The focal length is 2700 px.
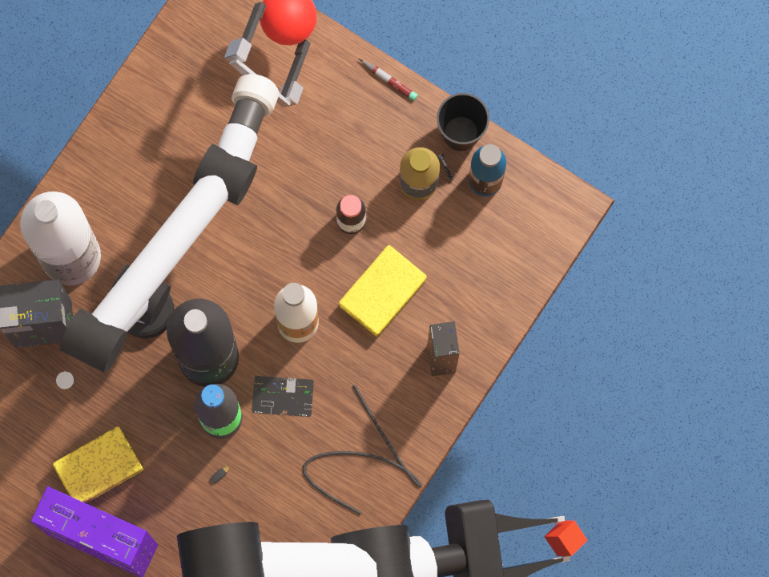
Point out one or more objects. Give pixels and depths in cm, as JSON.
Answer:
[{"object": "sponge", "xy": [98, 466], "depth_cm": 384.2}, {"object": "cup", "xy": [462, 120], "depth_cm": 397.1}]

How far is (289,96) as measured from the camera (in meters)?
3.839

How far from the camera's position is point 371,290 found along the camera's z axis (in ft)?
12.785

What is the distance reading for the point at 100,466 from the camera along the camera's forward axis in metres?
3.842

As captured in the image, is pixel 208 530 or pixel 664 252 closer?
pixel 208 530

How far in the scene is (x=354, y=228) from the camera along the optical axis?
3.907 metres

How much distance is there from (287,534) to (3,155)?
1075 millimetres

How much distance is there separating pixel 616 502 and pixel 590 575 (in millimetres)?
131

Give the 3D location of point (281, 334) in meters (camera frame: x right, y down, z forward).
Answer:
(-0.149, 0.067, 3.912)

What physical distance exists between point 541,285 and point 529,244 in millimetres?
64

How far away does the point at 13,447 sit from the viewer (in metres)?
3.883

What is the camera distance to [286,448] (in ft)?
12.747

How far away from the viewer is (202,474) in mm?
3878

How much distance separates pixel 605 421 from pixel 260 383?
2.766ft

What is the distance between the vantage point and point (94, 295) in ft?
12.875

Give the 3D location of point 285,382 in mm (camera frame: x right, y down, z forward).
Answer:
(-143, 136, 3902)

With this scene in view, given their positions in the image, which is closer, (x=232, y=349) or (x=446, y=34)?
(x=232, y=349)
